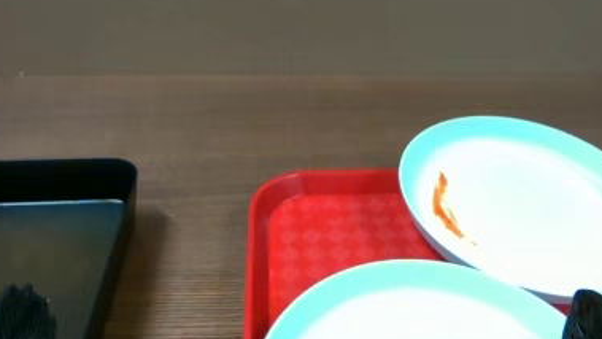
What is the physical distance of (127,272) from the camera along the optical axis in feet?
1.108

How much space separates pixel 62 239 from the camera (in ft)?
1.169

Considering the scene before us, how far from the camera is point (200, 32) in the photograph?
0.584 meters

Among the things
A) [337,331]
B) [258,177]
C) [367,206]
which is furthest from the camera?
[258,177]

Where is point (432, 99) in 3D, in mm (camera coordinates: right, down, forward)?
(147, -78, 569)

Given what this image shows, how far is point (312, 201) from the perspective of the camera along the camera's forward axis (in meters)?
0.401

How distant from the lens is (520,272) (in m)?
0.338

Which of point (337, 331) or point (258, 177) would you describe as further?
point (258, 177)

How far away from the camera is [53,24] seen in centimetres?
57.0

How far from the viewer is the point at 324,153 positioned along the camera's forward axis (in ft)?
1.538

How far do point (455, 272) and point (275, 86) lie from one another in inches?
13.28

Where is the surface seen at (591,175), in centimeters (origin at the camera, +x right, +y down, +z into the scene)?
(22.7, 0.5, 39.8)

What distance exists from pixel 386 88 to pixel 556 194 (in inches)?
9.53

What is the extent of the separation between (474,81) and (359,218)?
0.312 m

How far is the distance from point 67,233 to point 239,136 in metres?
0.181

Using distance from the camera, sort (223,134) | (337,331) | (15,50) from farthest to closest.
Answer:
(15,50) > (223,134) > (337,331)

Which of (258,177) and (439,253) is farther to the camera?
(258,177)

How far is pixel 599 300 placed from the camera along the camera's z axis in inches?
3.40

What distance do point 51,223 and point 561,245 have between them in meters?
0.359

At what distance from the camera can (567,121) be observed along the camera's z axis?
0.533m

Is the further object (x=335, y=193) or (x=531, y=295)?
(x=335, y=193)

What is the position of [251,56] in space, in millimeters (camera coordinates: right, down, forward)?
(-58, -133, 603)

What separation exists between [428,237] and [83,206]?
248mm
